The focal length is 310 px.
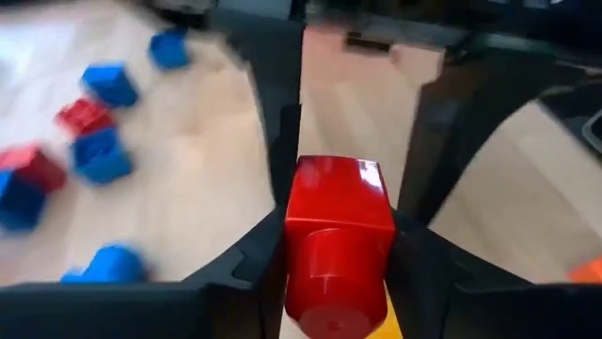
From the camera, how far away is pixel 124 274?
0.530 feet

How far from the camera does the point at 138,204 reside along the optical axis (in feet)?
0.702

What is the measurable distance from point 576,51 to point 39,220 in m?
0.301

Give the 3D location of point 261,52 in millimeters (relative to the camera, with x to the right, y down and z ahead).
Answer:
(-15, -42, 106)

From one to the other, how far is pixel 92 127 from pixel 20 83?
14.3 cm

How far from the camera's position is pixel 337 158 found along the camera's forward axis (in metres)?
0.115

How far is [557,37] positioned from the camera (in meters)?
0.105

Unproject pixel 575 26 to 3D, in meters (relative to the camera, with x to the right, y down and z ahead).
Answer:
(0.094, -0.051, 0.105)

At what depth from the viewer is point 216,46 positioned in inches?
12.85

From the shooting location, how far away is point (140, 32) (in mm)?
353

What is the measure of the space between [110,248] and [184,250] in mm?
41

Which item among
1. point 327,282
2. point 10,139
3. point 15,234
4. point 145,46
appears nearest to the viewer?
point 327,282

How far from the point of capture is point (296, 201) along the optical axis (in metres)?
0.094

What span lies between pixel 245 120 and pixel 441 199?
18.0 cm

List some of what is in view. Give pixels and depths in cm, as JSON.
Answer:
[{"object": "glossy red brick", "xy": [338, 247], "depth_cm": 8.3}]

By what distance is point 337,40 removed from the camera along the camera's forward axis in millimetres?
324

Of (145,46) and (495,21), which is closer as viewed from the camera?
(495,21)

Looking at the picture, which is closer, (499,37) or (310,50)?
(499,37)
